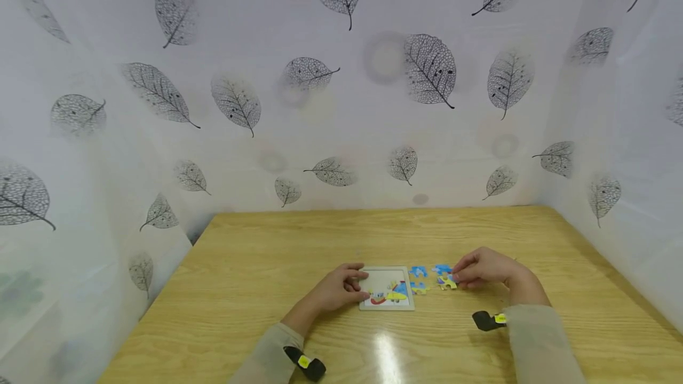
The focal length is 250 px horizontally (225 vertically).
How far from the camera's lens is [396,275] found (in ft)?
1.832

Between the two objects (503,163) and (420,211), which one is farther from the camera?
(420,211)

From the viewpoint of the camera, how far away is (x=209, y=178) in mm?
707

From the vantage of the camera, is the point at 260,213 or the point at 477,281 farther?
the point at 260,213

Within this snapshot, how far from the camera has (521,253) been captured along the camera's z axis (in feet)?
1.866

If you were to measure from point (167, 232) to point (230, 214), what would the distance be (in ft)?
0.622

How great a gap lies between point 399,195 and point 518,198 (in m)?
0.331

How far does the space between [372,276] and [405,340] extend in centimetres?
15.2

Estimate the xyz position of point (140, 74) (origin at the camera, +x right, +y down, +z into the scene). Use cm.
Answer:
(-42.9, -27.6, 53.6)

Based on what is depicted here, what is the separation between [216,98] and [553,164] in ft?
2.764

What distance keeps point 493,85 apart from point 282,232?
24.91 inches

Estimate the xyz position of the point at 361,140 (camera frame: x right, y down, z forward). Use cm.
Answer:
(4.8, -14.0, 61.2)

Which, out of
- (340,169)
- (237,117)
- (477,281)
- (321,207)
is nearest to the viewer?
(477,281)

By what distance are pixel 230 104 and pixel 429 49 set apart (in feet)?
1.427

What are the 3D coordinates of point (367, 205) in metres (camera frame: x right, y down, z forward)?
(0.074, 0.045, 0.743)

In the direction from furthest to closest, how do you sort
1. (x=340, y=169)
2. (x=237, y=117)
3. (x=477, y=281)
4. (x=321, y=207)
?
1. (x=321, y=207)
2. (x=340, y=169)
3. (x=237, y=117)
4. (x=477, y=281)

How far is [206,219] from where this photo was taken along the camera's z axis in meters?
0.760

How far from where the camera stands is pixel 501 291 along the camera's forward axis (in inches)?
19.94

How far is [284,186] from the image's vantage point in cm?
71.8

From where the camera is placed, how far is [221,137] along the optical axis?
623mm

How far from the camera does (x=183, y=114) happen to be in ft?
1.925

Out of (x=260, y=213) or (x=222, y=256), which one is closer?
(x=222, y=256)

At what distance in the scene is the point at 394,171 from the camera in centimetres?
66.7
